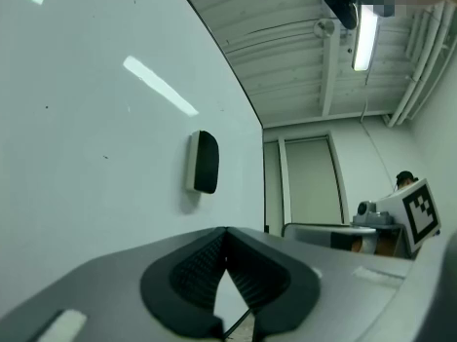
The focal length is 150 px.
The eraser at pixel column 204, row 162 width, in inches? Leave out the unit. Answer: 2.5
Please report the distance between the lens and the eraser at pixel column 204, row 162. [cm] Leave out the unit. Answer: 25.1
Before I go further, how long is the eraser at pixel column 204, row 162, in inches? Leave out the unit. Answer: 4.3
